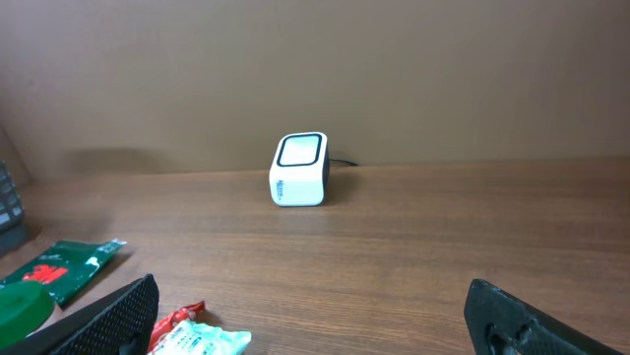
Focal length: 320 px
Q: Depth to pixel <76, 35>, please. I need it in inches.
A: 26.5
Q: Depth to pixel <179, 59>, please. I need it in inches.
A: 25.2
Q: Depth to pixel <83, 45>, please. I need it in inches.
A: 26.7
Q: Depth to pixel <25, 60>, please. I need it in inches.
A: 28.8
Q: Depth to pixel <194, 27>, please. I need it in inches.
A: 23.7
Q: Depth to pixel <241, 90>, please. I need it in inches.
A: 25.1
